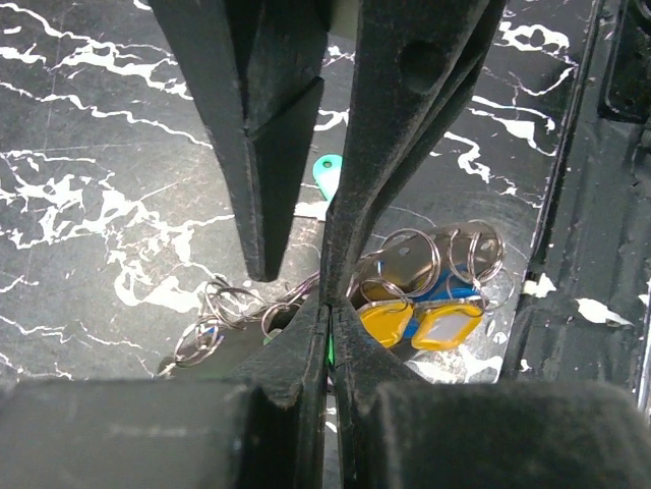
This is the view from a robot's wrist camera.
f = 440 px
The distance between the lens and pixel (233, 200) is 11.4 cm.
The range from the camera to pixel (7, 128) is 28.5 cm.
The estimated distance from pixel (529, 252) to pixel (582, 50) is 15.9 cm.
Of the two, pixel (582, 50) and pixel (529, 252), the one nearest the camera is pixel (529, 252).
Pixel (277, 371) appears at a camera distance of 8.0 cm.
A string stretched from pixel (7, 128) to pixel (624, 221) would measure 39.1 cm.
